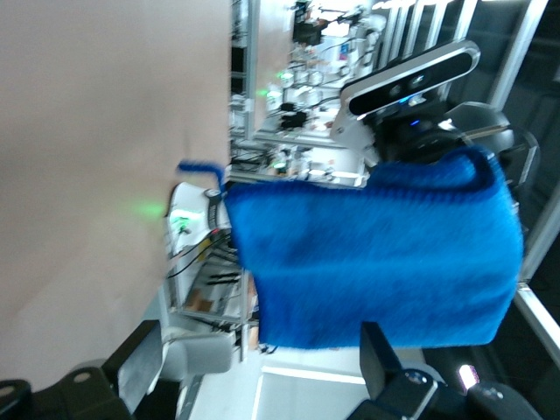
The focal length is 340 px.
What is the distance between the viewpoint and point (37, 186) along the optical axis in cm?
50.1

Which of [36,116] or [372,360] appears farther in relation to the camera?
[36,116]

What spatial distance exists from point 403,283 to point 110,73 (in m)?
0.679

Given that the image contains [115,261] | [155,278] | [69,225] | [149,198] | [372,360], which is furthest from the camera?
[155,278]

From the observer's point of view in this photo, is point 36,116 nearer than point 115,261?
Yes

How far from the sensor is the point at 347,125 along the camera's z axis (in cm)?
29.3

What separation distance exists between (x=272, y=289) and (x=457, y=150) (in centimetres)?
14.2

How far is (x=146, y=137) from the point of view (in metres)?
0.822

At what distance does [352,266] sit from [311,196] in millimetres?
48

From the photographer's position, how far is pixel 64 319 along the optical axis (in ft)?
1.955

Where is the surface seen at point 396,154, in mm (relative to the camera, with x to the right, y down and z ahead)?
(95, -49, 281)

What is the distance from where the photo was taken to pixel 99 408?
0.088 m

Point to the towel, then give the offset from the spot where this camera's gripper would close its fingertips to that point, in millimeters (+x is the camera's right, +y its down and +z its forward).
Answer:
(377, 254), offset (66, -39, 33)

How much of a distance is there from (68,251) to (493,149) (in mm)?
658

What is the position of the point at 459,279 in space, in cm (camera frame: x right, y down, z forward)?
(10.7, 4.0, 20.3)

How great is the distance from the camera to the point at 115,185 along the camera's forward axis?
714 mm

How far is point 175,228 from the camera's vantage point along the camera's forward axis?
1.066 m

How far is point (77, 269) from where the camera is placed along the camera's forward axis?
616mm
